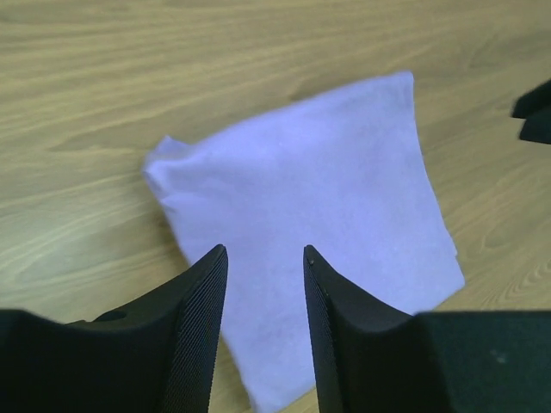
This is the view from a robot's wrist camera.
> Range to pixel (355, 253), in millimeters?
285 mm
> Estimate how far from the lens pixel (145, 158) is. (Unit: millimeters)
249 mm
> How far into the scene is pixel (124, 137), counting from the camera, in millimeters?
245 mm
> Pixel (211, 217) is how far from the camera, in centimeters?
23.7 cm
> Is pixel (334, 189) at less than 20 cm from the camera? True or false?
false
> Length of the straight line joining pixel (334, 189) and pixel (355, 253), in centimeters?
5.7 cm
